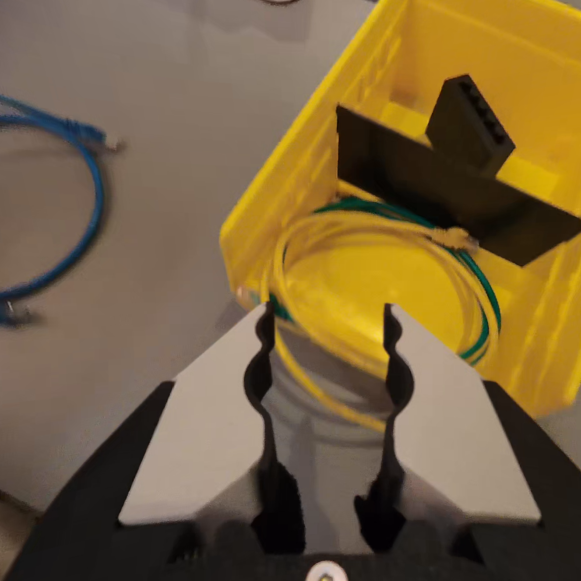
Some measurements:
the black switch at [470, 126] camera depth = 30 centimetres
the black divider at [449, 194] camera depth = 28 centimetres
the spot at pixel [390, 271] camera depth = 30 centimetres
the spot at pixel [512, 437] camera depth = 7 centimetres
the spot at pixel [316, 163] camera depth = 28 centimetres
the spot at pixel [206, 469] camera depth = 7 centimetres
